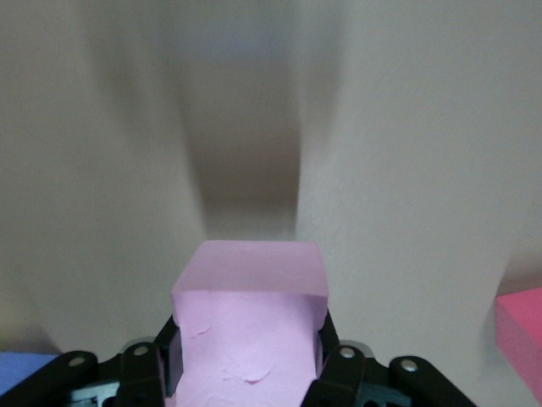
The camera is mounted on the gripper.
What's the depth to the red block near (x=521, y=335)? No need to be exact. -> 0.24 m.
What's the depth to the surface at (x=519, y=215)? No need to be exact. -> 0.24 m.
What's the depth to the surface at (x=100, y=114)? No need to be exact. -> 0.21 m.
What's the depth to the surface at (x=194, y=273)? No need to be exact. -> 0.14 m.
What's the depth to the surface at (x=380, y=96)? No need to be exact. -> 0.20 m.
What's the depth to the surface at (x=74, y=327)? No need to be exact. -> 0.29 m.
